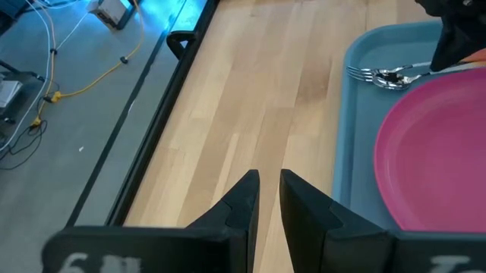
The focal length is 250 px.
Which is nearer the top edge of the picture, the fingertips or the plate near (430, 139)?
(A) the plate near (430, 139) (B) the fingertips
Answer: (A) the plate near (430, 139)
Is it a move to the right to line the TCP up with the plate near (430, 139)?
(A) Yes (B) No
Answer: (A) Yes
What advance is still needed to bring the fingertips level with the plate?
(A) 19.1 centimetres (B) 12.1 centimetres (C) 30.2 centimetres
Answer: (A) 19.1 centimetres
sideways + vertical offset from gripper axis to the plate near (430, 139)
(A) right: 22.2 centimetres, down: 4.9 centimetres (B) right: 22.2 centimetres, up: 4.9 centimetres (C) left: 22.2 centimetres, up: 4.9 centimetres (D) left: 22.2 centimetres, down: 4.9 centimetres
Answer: (A) right: 22.2 centimetres, down: 4.9 centimetres
